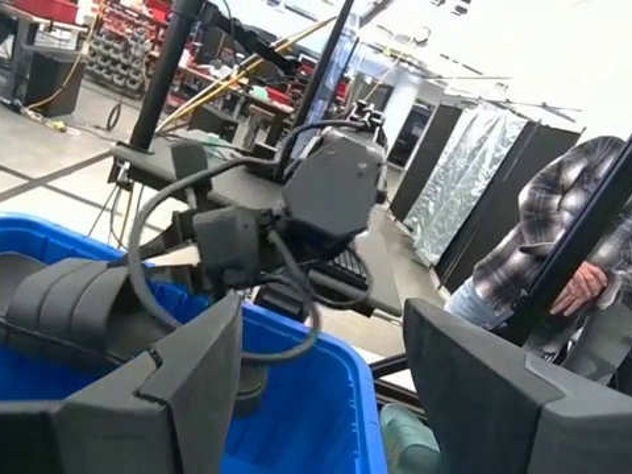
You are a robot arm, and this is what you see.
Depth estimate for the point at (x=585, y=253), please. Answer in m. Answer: 0.621
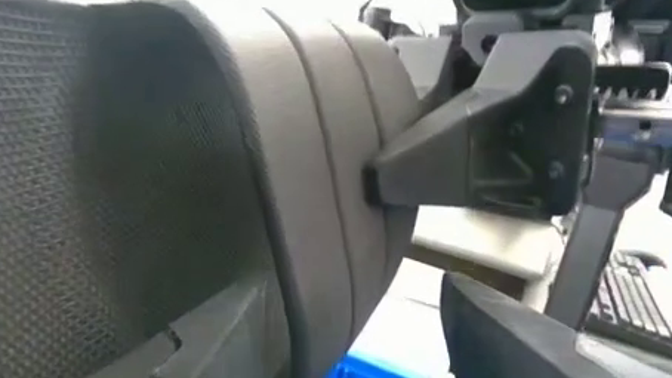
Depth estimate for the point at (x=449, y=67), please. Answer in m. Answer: 0.190
